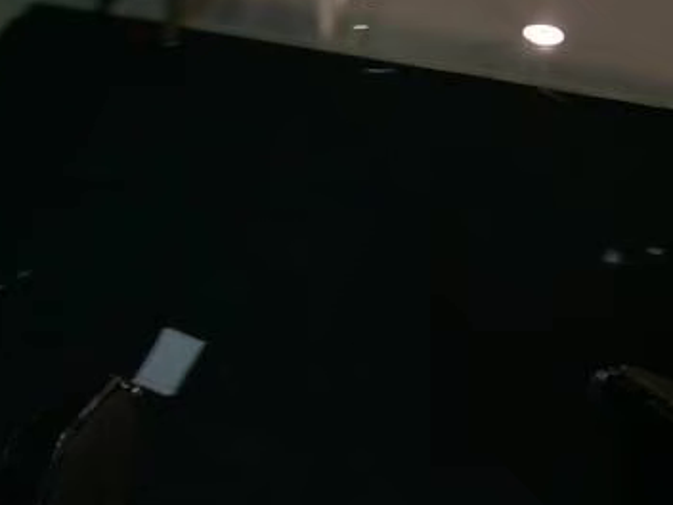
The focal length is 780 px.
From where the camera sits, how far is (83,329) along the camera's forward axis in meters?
0.957

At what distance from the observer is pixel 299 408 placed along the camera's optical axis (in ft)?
2.980

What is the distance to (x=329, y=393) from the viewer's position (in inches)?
36.37

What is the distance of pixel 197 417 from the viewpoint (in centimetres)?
89.2

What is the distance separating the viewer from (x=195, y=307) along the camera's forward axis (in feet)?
3.249

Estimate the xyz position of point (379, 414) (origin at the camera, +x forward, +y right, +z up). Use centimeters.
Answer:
(91.1, 5.1, -18.9)

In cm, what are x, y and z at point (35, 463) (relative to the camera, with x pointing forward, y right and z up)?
(7.9, -3.1, -2.2)

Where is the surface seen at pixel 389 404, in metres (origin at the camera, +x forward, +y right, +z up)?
(0.919, 0.062, -0.179)

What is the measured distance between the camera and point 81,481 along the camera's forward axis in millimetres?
83

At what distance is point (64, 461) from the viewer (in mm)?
80

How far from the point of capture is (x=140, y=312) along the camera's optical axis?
3.215 ft

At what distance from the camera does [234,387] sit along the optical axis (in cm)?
92.1
